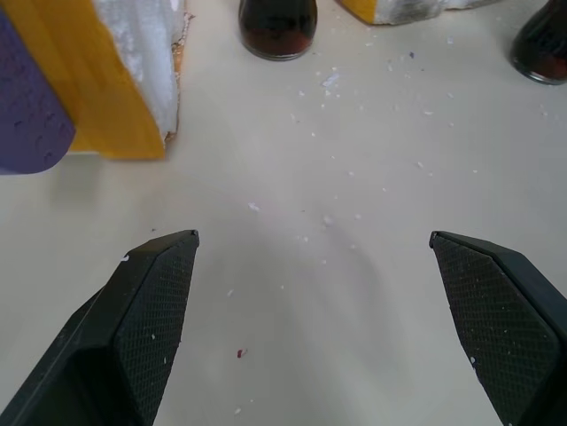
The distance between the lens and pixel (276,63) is 24cm.
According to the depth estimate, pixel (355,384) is 15cm from the camera.
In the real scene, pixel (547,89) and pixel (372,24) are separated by 13cm, point to point.
